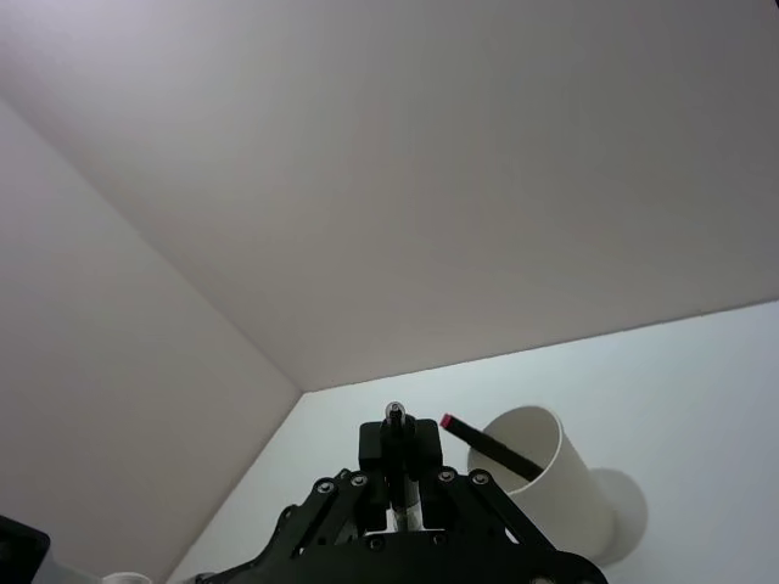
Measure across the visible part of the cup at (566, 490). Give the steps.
Actual size: about 13.0 cm
Endpoints: (491, 423), (613, 532)
Apparent size = sqrt((613 - 491)^2 + (532 - 423)^2) = 164 px
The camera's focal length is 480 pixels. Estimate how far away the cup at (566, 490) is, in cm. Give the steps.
Depth = focal length * actual size / apparent size = 480 * 13.0 / 164 = 38.0 cm
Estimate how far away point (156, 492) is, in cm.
85.4
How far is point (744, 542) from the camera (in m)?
0.338
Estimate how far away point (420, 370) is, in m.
0.814
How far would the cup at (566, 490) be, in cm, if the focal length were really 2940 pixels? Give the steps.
Depth = focal length * actual size / apparent size = 2940 * 13.0 / 164 = 233.0 cm
